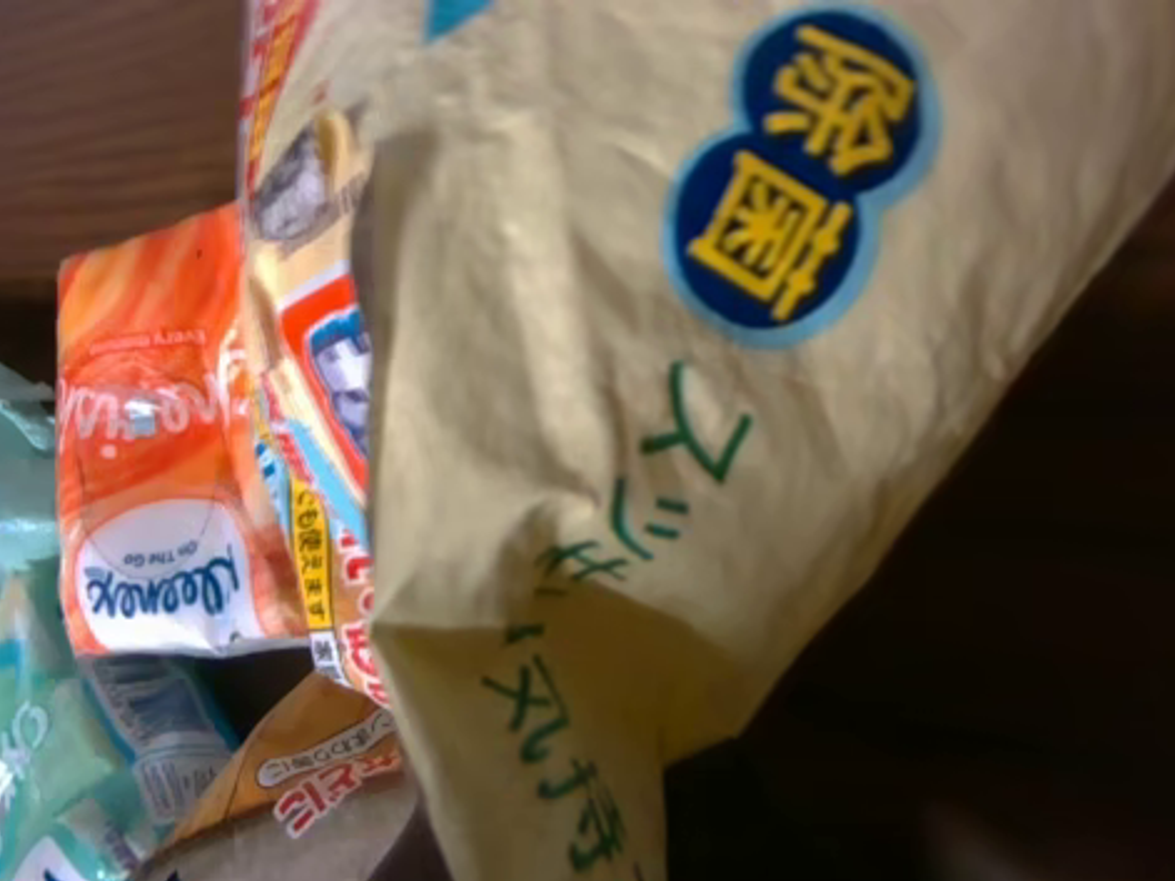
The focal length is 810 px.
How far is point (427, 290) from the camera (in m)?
0.066
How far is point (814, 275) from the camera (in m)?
0.067
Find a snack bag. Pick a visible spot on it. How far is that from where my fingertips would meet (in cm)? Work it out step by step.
Where the fingertips would meet: pixel (564, 743), depth ≈ 9.5 cm
Snack bag: pixel (178, 577), depth ≈ 12.9 cm
Ahead = object depth - fingertip depth = 12.9 - 9.5 = 3.4 cm
Right of the fingertips ≈ -6.2 cm
Down from the fingertips ≈ -1.4 cm
Total distance = sqrt(ahead^2 + right^2 + down^2) = sqrt(3.4^2 + (-6.2)^2 + (-1.4)^2) = 7.2 cm
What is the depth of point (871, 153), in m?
0.065
